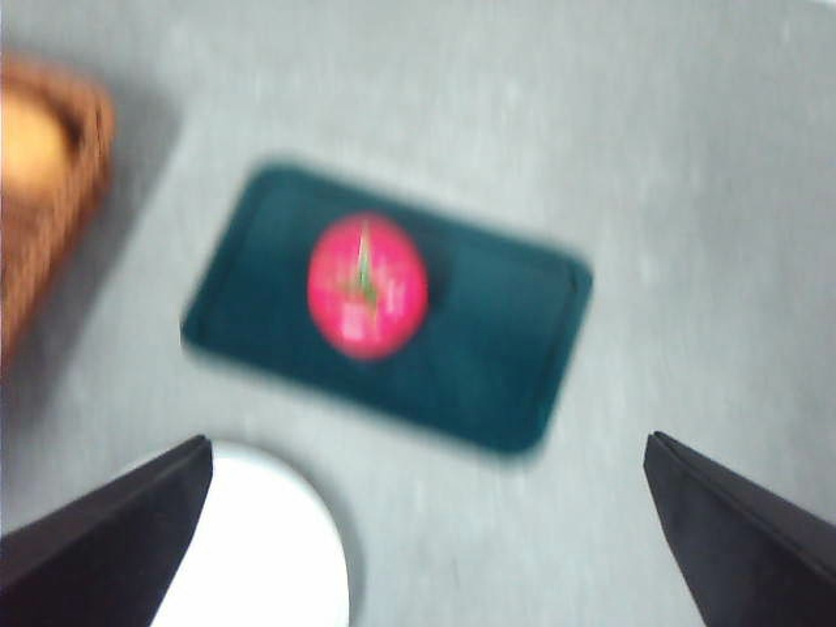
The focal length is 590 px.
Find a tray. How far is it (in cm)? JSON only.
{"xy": [523, 379], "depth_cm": 41.2}
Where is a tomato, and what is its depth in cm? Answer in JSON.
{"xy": [367, 285], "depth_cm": 35.3}
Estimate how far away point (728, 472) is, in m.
0.10
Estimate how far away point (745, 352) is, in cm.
41.9
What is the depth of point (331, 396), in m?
0.41
